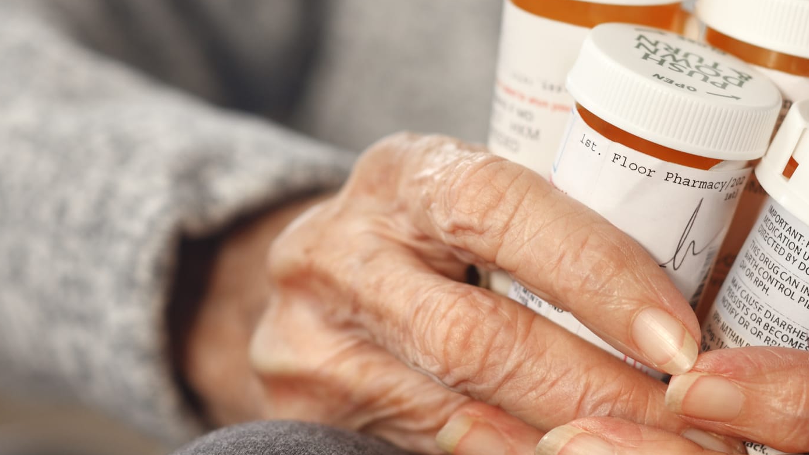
**Question:** Is the separation between the point at [798, 77] and the camera under 10 centimeters?
**Answer:** No.

**Question:** Need depth of the white prescription label at [644, 213] from the camera.
**Answer:** 19.2 centimeters.

**Question:** Is the point at [150, 174] farther from the camera than the point at [515, 242]?
**Answer:** Yes.

**Question:** i need the depth for the prescription pill bottle at [570, 0]
**Answer:** 20.8 centimeters.

